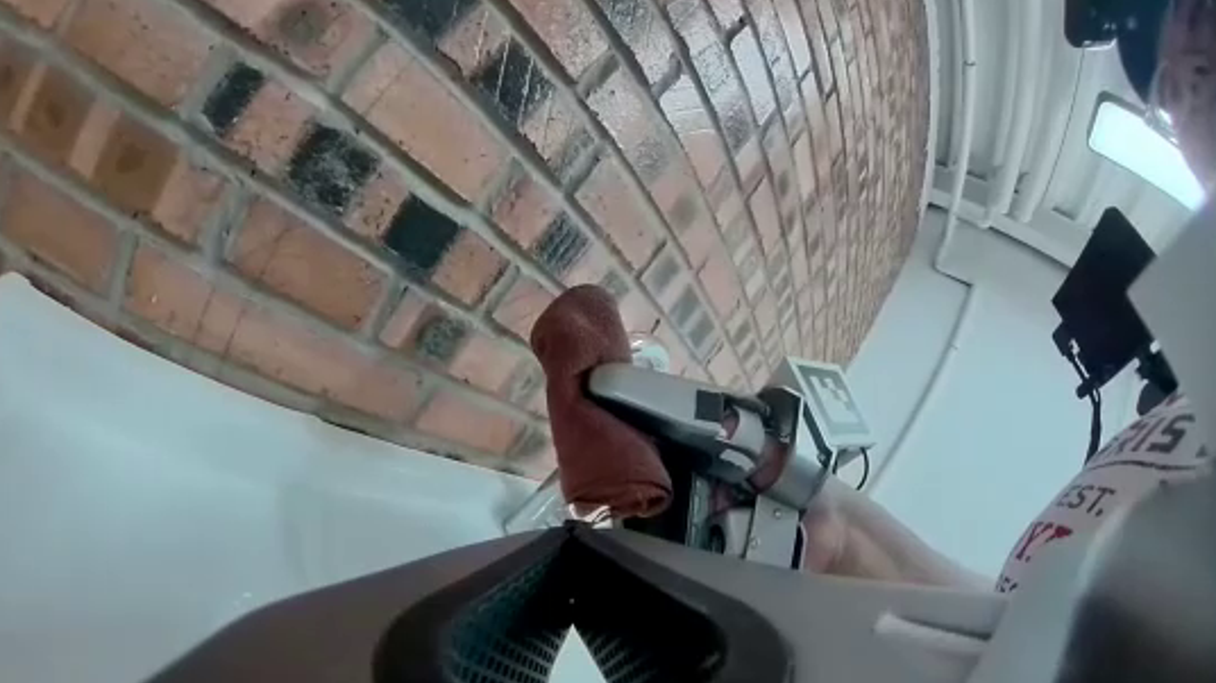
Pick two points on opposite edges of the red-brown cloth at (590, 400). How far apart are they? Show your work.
Physical span ≈ 13.6 cm
Edges: (560, 296), (625, 516)
Span in the image = √((625 − 560)² + (516 − 296)²) = 229 px
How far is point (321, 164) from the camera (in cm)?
16.1
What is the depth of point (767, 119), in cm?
32.0
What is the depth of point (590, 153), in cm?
24.7
